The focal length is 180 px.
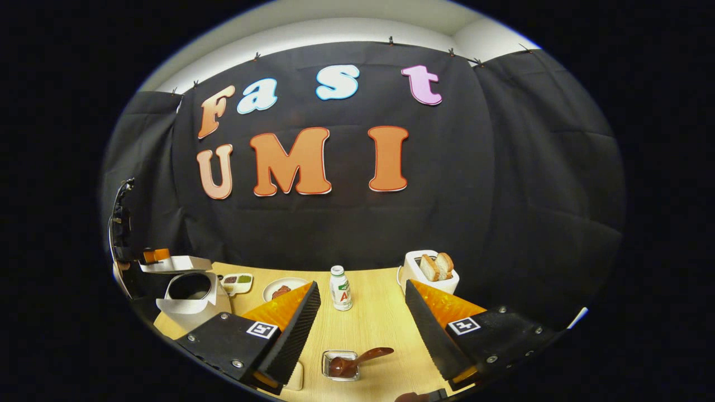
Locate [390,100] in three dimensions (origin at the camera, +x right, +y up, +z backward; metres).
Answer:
(0.129, 0.495, -0.617)

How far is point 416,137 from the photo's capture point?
0.659 meters

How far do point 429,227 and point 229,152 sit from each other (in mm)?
1028

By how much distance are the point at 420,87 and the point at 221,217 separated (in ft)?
4.010

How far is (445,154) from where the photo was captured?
67.7 centimetres

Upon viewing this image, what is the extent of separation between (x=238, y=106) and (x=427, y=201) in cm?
104.8

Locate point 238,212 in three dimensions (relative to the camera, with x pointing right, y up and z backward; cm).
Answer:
(-59.7, -4.3, -72.8)

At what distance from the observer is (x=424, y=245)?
2.570 feet

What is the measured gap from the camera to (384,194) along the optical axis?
2.364 feet

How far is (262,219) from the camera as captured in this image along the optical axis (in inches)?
29.06

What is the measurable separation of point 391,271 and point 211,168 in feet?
3.448

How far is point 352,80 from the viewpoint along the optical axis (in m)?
0.589

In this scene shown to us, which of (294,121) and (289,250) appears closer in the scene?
(294,121)

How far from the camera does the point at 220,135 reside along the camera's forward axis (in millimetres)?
619

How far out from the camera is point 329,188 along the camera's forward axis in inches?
27.98

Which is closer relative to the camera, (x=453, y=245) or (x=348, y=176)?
(x=348, y=176)

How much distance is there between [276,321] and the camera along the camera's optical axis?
0.074m

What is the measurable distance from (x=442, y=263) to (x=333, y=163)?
556mm

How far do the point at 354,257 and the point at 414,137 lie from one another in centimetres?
65.5

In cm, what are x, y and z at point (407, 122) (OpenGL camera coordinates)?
(19.9, 38.6, -64.3)

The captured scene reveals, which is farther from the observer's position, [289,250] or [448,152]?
[289,250]
